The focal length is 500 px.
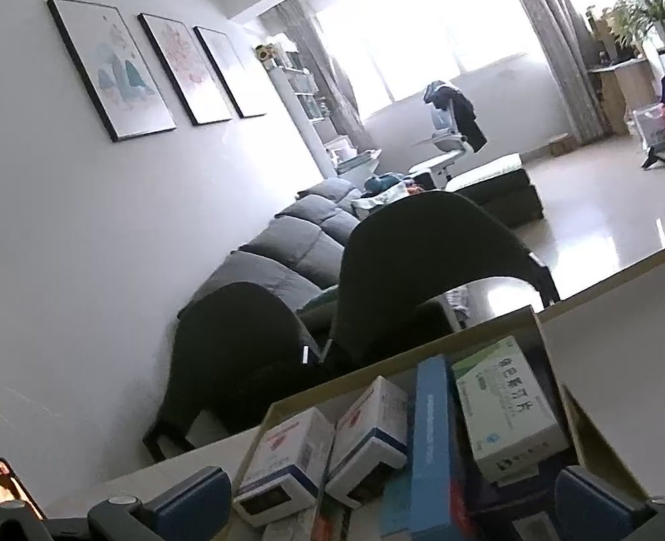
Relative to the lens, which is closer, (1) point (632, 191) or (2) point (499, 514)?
(2) point (499, 514)

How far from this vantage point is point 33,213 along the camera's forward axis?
118.2 cm

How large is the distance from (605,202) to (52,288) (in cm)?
287.9

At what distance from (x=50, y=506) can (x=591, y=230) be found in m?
2.653

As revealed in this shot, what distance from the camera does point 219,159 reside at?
2.352 metres

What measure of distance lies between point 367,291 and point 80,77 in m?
1.356

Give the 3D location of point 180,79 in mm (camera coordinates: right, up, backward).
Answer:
(-740, 933, -2252)

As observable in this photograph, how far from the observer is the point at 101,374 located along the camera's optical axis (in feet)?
3.885

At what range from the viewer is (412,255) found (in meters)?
1.013

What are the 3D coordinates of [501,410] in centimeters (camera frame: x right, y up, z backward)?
(9.9, -8.1, -27.9)

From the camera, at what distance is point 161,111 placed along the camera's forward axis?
1.971m

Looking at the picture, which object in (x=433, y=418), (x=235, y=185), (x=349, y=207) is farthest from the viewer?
(x=349, y=207)

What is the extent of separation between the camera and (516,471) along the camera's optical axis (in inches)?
9.88

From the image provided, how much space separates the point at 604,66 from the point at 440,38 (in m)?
1.573

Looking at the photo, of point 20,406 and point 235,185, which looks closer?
point 20,406

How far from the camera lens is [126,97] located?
1.760 meters

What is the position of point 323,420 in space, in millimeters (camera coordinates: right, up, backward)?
(-8, -116, -383)

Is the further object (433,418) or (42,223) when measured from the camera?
(42,223)

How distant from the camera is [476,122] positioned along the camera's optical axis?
4561mm

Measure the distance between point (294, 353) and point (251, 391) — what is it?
16.2 cm

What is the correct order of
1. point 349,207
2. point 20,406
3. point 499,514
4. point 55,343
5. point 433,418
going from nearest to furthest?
point 499,514 < point 433,418 < point 20,406 < point 55,343 < point 349,207

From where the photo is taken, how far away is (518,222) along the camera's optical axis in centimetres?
301.6

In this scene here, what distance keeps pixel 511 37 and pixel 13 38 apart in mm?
4279
